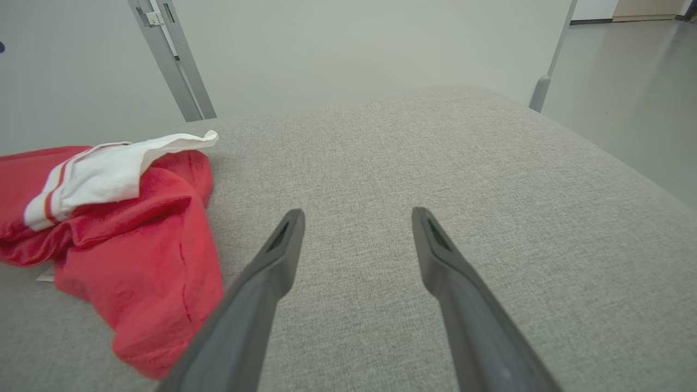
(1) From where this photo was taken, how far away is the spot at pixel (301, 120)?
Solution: 35.1 cm
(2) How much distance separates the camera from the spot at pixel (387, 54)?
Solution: 66.8 cm
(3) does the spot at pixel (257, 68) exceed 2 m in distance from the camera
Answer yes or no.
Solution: no
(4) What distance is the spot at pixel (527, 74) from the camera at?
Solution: 77.7 cm
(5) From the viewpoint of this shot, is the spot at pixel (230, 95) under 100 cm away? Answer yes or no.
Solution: yes
